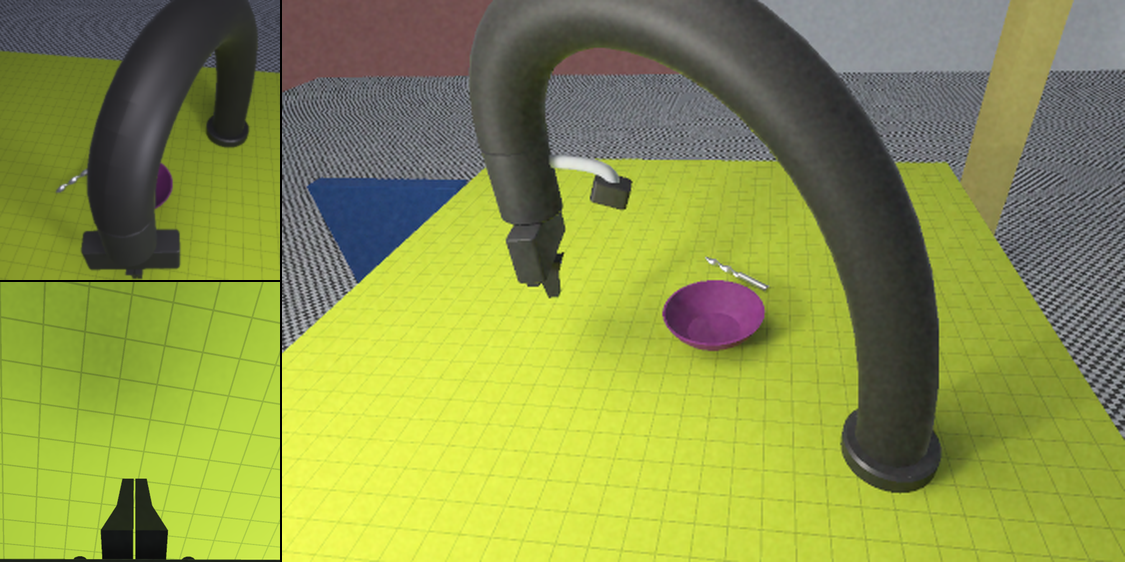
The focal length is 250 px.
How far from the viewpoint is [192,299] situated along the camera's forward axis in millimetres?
172

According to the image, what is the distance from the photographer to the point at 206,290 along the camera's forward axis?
170 mm

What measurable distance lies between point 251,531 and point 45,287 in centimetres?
27.7

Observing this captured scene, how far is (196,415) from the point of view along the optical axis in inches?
7.92

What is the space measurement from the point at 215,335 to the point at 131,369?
0.066 m

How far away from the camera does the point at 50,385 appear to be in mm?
186

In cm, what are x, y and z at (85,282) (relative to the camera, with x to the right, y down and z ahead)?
(-3.7, -9.3, 16.4)

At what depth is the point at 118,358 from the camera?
7.17 inches

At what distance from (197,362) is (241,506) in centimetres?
14.4

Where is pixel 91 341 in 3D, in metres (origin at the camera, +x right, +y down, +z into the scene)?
(-0.035, -0.058, 0.177)

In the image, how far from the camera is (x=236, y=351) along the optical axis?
0.185 meters

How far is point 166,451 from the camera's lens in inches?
8.30

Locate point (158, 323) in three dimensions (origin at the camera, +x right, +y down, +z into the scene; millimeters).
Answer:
(13, -70, 176)

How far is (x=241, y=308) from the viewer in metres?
0.176

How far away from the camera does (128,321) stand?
17.4cm

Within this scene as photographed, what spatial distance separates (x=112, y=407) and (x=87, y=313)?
2.75 inches

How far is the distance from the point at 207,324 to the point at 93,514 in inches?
7.42
